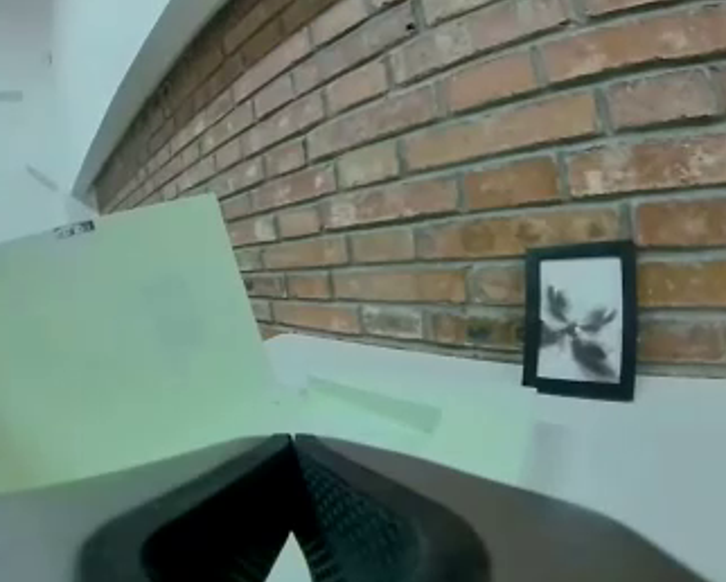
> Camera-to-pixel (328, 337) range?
617 mm
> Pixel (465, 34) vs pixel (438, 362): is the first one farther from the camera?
no
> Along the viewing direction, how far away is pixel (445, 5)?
341 mm
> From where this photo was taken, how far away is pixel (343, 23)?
424 mm
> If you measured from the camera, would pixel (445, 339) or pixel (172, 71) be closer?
pixel (445, 339)
